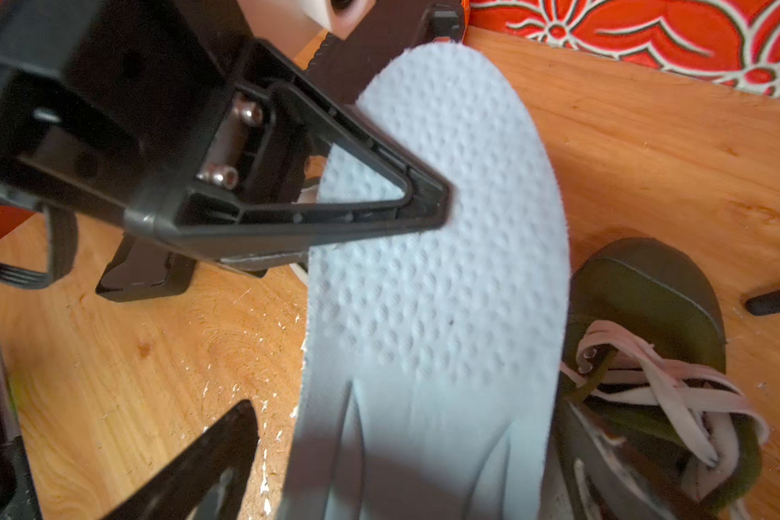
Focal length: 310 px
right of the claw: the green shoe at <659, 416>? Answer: yes
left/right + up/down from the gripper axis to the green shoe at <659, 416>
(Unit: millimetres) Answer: 120 millimetres to the right / 48 millimetres down
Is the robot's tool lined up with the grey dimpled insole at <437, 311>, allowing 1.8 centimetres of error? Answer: no
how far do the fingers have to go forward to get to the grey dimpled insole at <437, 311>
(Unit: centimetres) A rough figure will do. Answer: 1 centimetre
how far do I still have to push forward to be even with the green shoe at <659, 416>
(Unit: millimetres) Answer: 35 millimetres
